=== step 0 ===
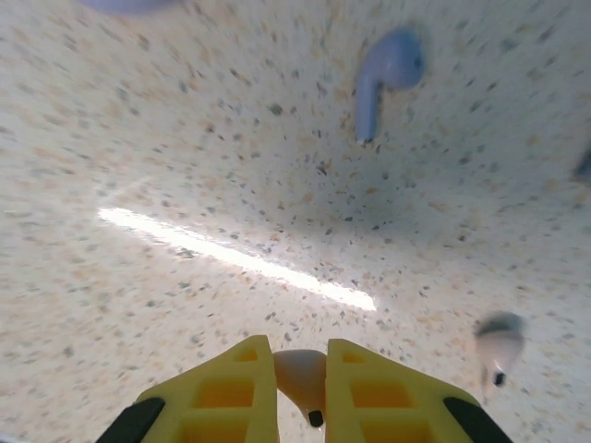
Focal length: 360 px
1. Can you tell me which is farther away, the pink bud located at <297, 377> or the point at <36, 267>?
point at <36, 267>
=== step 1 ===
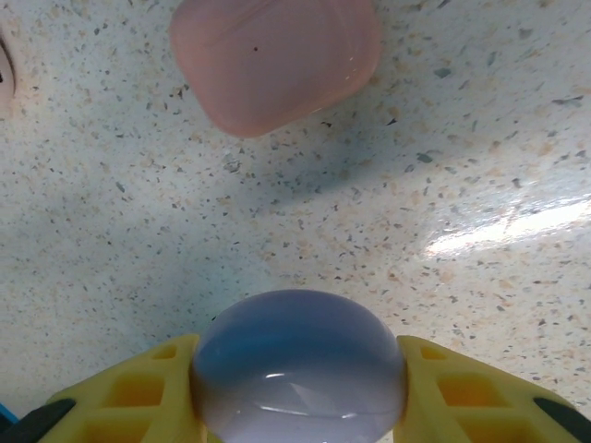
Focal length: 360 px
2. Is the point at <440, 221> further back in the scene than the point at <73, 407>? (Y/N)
Y
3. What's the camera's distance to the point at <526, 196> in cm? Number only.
11.5
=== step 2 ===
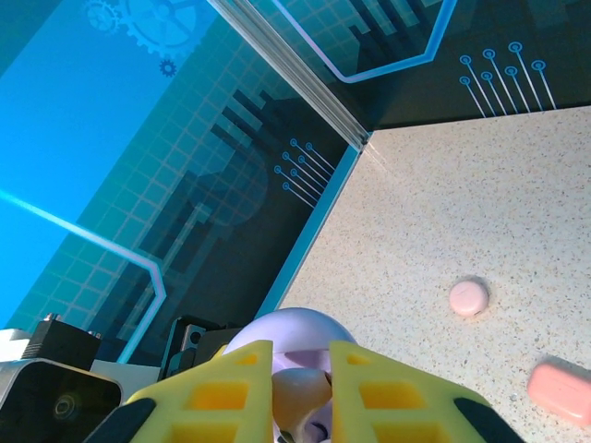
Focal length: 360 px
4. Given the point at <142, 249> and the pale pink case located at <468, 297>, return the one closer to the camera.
pale pink case located at <468, 297>
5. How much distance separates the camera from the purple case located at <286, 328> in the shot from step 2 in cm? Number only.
10.0
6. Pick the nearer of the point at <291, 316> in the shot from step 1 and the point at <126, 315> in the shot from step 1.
point at <291, 316> in the shot from step 1
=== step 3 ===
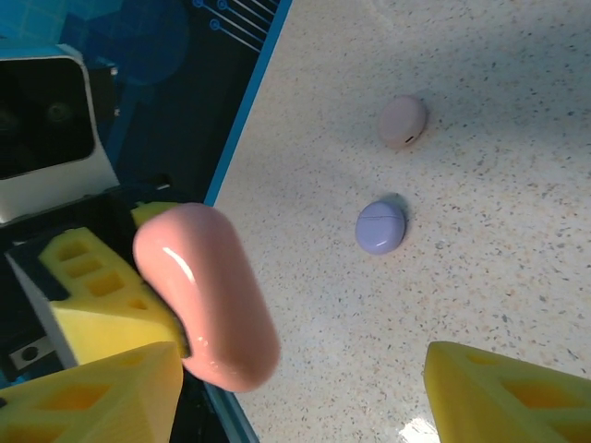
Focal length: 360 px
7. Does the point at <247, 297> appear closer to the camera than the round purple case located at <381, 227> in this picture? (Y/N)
Y
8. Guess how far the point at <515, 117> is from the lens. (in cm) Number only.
26.7
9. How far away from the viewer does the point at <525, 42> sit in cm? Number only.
27.5
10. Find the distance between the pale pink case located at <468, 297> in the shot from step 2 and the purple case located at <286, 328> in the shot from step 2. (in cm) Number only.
44.2
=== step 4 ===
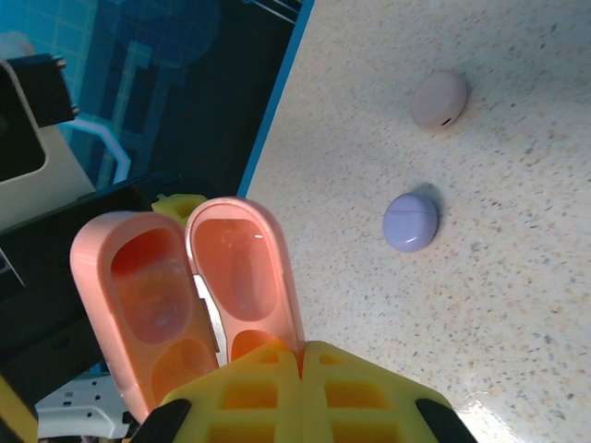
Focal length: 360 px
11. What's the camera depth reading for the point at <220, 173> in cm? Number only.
71.0
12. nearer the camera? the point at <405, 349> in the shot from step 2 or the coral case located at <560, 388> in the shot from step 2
coral case located at <560, 388> in the shot from step 2
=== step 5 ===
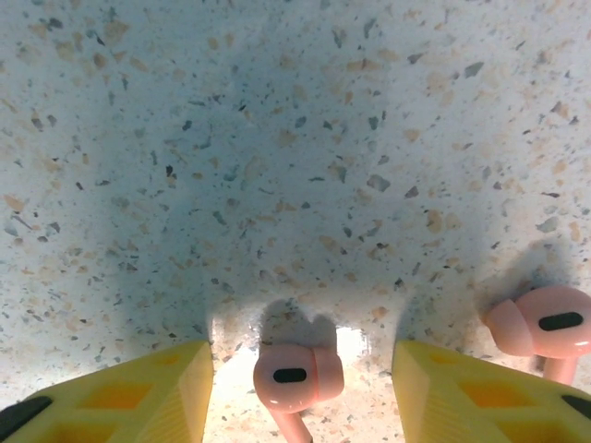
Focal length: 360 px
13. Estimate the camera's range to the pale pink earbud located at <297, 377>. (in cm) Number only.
8.1
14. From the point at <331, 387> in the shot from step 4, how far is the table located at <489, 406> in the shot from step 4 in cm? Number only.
20.7
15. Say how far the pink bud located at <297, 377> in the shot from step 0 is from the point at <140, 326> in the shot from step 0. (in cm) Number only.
9.1
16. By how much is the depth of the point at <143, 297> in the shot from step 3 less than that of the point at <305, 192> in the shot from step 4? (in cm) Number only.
36.9
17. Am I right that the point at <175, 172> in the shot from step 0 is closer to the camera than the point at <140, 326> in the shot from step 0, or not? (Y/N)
Y
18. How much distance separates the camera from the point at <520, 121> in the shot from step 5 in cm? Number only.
7.3
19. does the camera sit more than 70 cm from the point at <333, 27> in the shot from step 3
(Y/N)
N
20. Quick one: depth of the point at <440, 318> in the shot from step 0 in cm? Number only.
13.6
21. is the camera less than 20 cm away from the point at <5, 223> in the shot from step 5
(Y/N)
Y
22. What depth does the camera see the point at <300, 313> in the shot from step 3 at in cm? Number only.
40.2
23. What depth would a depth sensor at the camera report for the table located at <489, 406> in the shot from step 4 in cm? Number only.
22.2
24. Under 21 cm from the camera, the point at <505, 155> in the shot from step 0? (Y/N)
Y
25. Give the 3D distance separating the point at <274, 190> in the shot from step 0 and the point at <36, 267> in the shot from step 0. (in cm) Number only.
10.2
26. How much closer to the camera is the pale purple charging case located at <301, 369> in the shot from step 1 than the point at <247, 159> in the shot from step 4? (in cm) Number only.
65.4
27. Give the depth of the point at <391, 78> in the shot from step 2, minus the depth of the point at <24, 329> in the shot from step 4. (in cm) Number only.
55.9
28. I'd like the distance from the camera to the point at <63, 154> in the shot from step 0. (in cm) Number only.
12.6
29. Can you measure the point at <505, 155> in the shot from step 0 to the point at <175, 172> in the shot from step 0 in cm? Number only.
10.9
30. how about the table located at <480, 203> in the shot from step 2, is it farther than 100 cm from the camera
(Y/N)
N
